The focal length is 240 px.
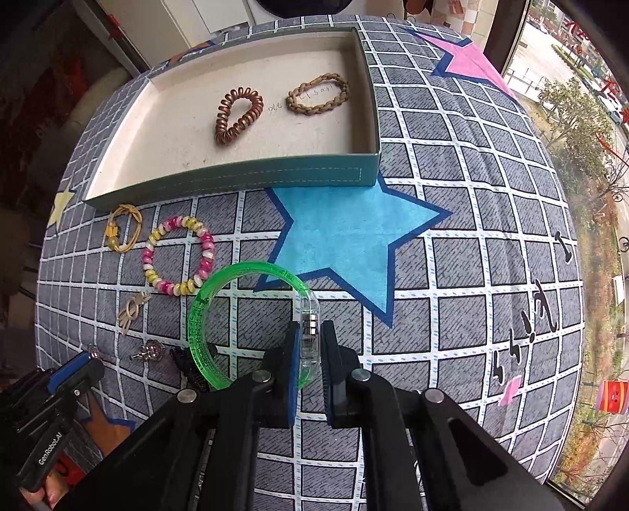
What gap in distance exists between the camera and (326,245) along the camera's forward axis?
153 mm

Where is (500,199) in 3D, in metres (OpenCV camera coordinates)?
(0.151, -0.054, 0.139)

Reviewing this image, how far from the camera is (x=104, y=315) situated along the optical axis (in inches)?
6.87

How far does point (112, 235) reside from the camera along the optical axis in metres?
0.182

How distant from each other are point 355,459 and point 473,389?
0.091m

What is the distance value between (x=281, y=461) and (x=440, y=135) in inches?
10.87

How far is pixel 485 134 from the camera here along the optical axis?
15.0 centimetres

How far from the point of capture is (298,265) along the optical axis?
0.153 m

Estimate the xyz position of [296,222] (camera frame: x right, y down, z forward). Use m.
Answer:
(-0.007, -0.030, 0.159)

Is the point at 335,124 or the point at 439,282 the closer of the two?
the point at 439,282

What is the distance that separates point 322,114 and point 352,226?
0.103m

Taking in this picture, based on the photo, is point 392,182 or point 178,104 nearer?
point 392,182

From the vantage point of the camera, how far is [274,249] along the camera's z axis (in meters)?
0.158

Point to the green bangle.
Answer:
[205, 314]

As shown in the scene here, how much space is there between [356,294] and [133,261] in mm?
192

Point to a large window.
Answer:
(581,117)

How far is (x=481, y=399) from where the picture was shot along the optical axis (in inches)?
4.54

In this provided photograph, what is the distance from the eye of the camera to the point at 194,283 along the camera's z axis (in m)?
0.157

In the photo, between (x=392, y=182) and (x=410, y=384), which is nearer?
(x=410, y=384)
